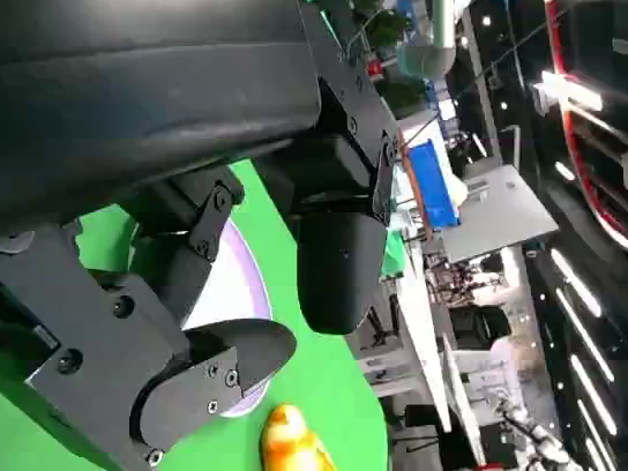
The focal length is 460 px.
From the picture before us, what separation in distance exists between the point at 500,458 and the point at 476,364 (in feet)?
8.401

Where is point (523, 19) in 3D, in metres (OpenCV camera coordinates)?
(2.482, -2.578, 5.349)

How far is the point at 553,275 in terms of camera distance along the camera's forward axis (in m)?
5.380

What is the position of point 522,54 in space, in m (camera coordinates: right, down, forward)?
(2.558, -2.229, 5.538)

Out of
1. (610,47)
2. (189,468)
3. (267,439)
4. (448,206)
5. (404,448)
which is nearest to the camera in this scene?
(189,468)

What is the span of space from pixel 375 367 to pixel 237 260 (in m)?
1.056

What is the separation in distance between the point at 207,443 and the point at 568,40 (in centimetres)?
639.8

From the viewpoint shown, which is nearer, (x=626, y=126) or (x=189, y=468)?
(x=189, y=468)

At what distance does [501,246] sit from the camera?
1.452m

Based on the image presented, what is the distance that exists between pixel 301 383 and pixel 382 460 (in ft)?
1.079

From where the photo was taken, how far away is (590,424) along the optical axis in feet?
16.626

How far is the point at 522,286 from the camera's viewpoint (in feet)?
17.101

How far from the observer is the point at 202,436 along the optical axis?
349mm

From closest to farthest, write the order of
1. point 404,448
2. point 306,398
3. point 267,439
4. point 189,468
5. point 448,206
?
1. point 189,468
2. point 267,439
3. point 306,398
4. point 448,206
5. point 404,448

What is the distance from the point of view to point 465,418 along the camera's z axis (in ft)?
8.036

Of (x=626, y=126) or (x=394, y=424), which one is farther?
(x=626, y=126)

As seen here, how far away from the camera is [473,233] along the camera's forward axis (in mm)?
1529

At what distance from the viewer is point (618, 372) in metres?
5.019

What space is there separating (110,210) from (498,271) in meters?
5.458

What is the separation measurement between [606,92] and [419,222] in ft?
16.715

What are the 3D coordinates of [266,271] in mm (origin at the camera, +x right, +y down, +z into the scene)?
(-58, 45, 561)

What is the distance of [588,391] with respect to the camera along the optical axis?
201.48 inches

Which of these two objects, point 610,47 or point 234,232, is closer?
point 234,232
